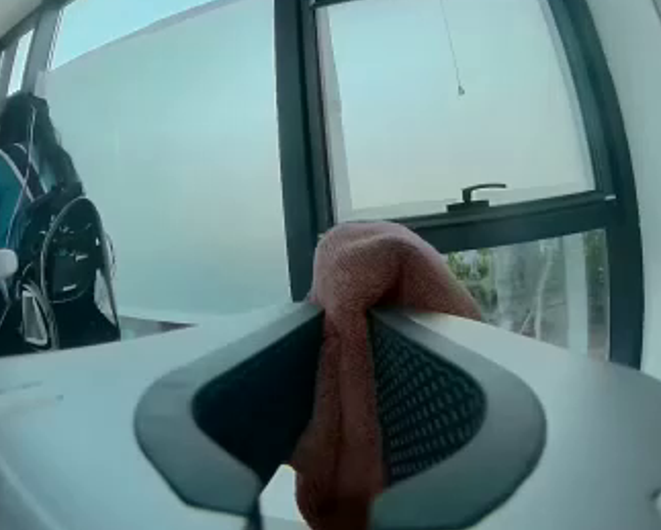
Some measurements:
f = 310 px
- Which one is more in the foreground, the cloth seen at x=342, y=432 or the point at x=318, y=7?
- the cloth seen at x=342, y=432
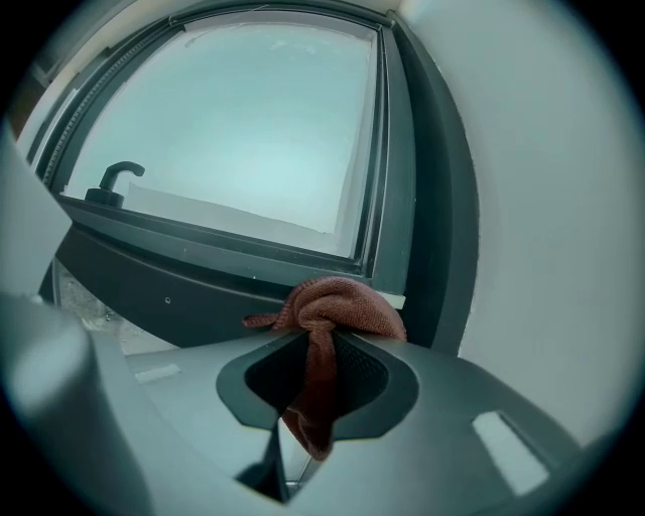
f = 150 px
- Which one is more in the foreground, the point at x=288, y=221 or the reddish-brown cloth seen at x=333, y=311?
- the reddish-brown cloth seen at x=333, y=311
